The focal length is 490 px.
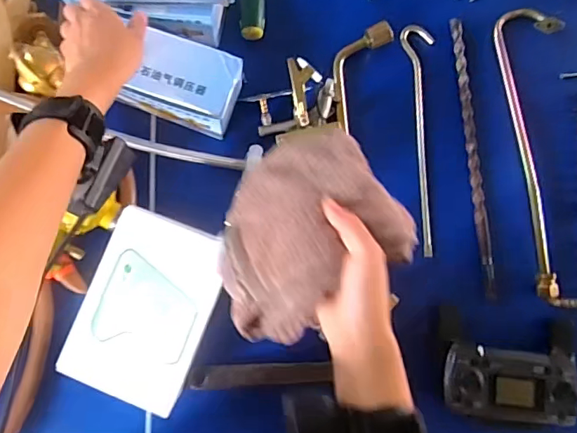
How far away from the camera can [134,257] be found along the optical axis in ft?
1.611

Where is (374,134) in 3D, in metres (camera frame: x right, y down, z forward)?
(0.107, -0.104, 0.628)

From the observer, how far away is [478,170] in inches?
24.31

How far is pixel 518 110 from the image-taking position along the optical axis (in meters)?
0.615

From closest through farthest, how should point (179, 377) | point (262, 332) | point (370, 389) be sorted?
1. point (370, 389)
2. point (262, 332)
3. point (179, 377)

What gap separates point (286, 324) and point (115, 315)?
0.188m

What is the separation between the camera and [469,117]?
621 mm

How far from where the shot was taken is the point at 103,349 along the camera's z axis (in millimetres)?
482

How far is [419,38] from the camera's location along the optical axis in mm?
627

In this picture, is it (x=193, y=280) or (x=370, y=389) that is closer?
(x=370, y=389)

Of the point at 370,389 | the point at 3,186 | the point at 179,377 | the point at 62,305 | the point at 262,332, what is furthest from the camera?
the point at 62,305

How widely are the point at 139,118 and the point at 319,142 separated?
274 millimetres

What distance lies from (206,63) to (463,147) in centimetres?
32.6

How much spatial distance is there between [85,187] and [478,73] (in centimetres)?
48.8

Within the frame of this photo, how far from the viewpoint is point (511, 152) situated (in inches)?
24.20

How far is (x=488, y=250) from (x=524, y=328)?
92 mm

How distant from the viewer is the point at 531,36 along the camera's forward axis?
2.058 ft

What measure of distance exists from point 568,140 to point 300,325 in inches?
17.23

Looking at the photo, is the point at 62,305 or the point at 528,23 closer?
the point at 62,305

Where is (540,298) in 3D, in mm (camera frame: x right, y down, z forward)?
(286, 93, 600)

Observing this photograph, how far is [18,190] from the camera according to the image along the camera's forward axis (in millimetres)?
295

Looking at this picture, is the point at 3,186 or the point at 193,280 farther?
the point at 193,280

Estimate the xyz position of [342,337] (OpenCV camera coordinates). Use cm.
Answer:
(4.0, 9.1, 38.3)
